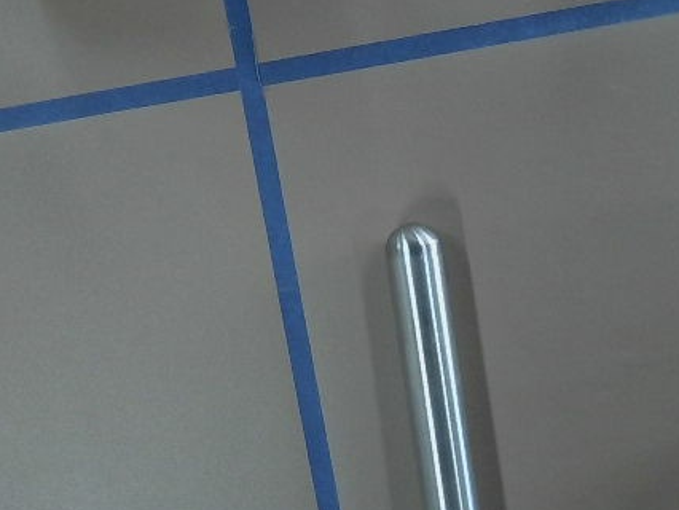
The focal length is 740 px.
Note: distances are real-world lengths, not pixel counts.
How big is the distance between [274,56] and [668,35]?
165 millimetres

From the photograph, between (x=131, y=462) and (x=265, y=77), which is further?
(x=131, y=462)

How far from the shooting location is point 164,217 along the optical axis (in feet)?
1.053

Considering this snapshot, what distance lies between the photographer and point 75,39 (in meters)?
0.312

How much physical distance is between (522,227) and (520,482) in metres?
0.114

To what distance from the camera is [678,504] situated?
33.0 centimetres

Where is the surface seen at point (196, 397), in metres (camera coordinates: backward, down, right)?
(-0.331, 0.063, -0.063)

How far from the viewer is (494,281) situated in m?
0.320

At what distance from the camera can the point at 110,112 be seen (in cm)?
31.6

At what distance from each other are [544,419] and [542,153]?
11.7cm

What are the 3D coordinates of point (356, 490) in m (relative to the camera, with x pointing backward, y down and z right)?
(-0.334, 0.105, 0.008)

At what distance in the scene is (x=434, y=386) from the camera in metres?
0.311

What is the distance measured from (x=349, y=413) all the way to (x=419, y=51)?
159 millimetres

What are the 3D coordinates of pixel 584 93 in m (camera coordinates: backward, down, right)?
(-0.307, -0.068, 0.103)

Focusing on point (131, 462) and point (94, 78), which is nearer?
point (94, 78)

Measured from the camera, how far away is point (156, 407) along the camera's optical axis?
0.332m

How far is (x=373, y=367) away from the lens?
0.327m

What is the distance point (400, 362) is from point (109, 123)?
0.161 metres

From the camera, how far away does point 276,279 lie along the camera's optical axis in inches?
12.72

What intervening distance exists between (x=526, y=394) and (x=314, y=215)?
121 millimetres

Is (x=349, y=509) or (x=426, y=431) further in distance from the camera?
(x=349, y=509)
